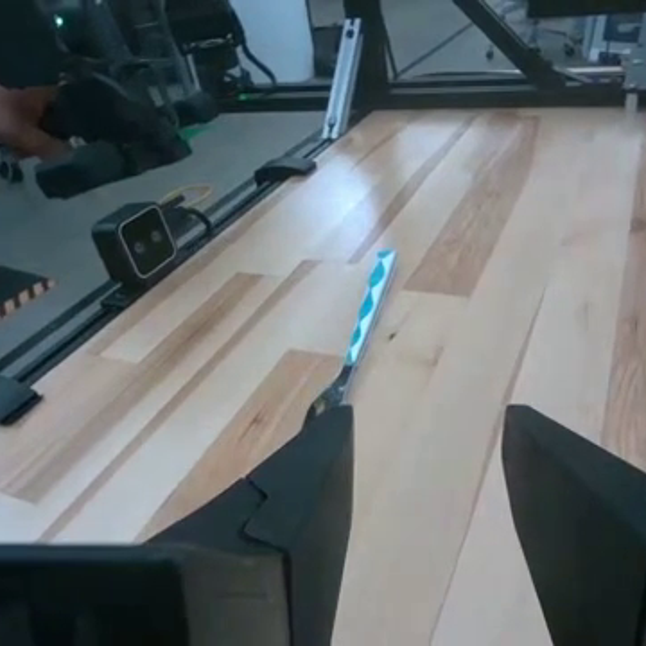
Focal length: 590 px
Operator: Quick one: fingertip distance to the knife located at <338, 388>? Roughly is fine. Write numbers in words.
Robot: Twenty centimetres.
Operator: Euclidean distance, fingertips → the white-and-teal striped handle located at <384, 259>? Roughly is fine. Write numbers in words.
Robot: Thirty centimetres.
